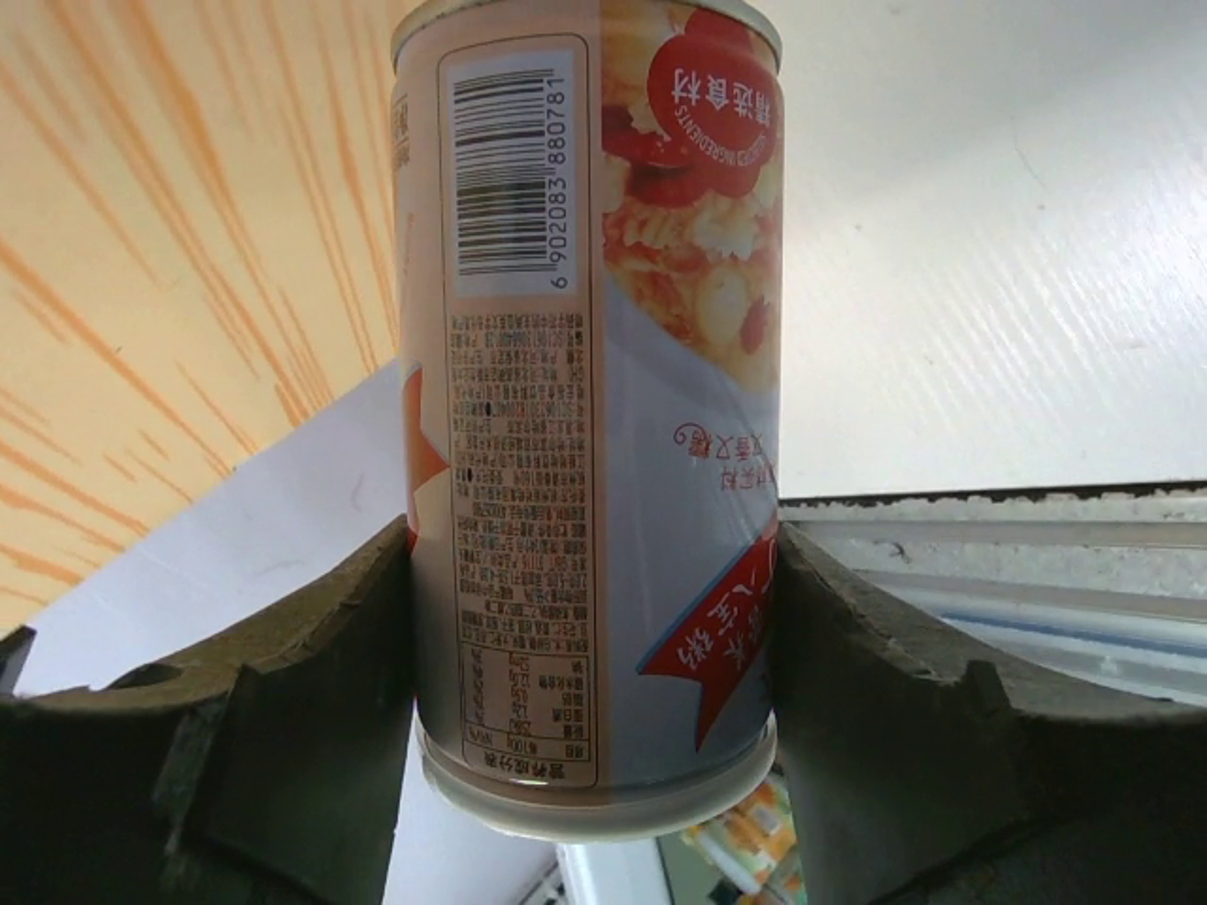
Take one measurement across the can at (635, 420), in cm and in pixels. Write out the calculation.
Actual span ≈ 5.5 cm
Edge pixels: (404, 420), (777, 420)
Apparent span = 777 - 404 = 373 px
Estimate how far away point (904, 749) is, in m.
0.08
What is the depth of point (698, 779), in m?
0.11
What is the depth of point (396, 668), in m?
0.11
